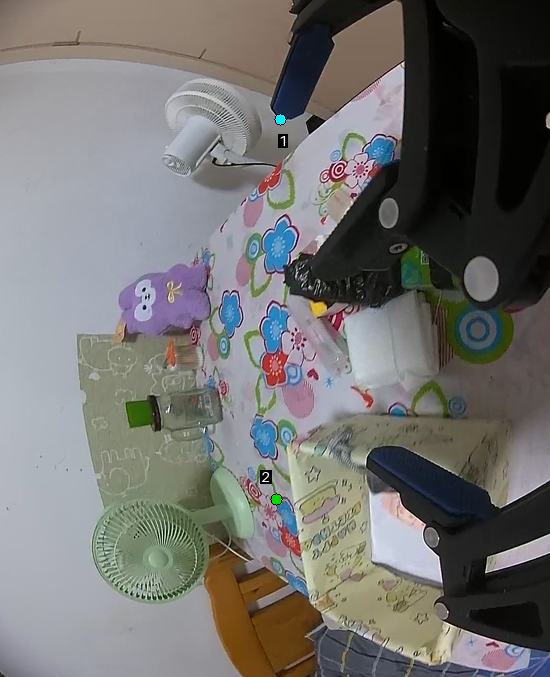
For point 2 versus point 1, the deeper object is point 1.
